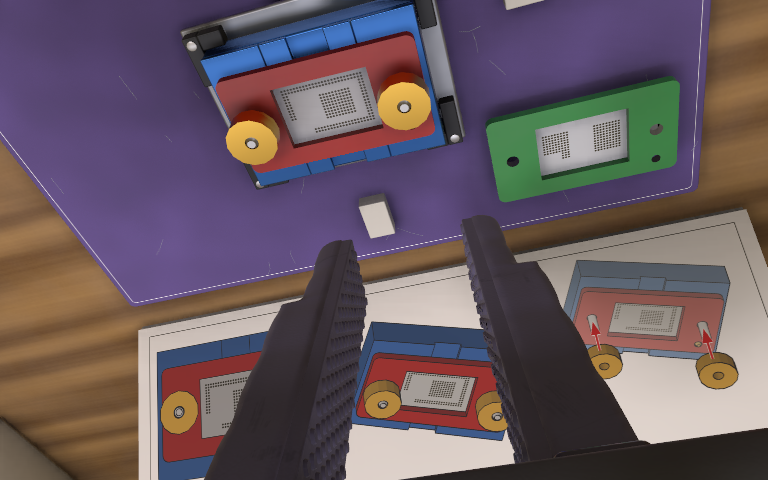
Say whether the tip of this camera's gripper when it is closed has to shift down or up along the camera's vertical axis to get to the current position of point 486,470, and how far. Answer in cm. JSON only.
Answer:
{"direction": "down", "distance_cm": 2.1}

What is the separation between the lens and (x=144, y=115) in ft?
1.109

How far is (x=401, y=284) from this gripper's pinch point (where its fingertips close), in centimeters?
21.5

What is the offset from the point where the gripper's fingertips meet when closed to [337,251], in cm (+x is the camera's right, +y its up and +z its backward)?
(-2.4, 0.4, 1.4)

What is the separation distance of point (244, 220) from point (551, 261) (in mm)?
198

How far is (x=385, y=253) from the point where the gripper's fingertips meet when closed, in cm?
19.7

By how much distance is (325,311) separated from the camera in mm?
155

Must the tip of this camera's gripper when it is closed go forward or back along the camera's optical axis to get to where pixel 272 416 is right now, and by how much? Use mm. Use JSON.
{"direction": "back", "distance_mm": 93}

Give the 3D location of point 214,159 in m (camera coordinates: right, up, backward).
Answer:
(-0.097, 0.046, -0.357)

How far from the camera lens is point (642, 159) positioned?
1.120ft

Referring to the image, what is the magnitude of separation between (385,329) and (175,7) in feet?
0.755

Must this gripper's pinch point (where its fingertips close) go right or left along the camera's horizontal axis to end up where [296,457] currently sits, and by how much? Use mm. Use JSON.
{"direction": "left", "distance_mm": 24}

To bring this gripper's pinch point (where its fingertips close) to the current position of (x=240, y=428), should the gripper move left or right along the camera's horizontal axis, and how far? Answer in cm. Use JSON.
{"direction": "left", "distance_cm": 3.6}

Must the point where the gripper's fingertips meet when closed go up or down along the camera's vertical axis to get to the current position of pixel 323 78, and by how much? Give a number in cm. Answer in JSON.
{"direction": "up", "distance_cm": 8.5}

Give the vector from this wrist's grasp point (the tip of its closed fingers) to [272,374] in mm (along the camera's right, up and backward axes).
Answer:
(-33, -21, 79)

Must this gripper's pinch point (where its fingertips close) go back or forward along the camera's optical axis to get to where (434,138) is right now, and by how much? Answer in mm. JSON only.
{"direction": "forward", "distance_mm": 115}

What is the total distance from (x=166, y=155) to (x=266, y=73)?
0.097m

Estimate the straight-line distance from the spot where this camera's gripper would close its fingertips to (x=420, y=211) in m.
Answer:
0.176

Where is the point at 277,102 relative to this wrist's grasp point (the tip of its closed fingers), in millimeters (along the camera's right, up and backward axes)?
(-62, 75, -100)

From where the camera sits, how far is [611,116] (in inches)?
12.94
